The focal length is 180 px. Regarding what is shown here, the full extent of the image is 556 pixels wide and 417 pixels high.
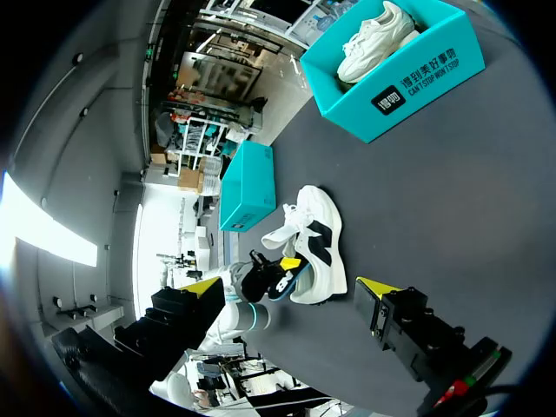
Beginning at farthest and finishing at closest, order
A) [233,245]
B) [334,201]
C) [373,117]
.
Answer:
[233,245] > [334,201] > [373,117]

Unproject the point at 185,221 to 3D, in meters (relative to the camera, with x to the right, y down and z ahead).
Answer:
(-2.639, 0.178, 4.078)

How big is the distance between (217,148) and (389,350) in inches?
175.00

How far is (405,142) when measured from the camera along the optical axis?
0.286 metres

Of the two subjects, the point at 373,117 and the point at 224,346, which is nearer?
the point at 373,117

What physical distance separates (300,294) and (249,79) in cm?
561.2

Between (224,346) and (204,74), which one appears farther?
(204,74)

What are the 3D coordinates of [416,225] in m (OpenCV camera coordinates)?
(0.220, 0.020, 0.263)

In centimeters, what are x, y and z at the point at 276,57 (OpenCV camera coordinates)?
(-32.9, -385.8, 327.5)

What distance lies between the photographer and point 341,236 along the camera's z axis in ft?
1.346

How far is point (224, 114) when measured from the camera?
114.16 inches

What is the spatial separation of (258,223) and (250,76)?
16.989 ft

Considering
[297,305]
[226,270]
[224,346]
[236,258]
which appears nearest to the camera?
[226,270]

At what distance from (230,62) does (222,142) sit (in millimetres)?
2536

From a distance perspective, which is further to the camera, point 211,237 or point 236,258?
point 211,237

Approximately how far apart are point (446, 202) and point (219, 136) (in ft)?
13.041

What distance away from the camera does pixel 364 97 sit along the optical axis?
0.244m

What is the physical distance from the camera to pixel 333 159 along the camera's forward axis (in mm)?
457

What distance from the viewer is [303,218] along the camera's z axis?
0.412 metres

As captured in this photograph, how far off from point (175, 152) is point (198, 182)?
1.579 metres

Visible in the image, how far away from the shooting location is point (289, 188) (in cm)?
62.4

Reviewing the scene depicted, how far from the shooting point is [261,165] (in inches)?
28.13

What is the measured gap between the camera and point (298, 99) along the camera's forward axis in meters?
2.210
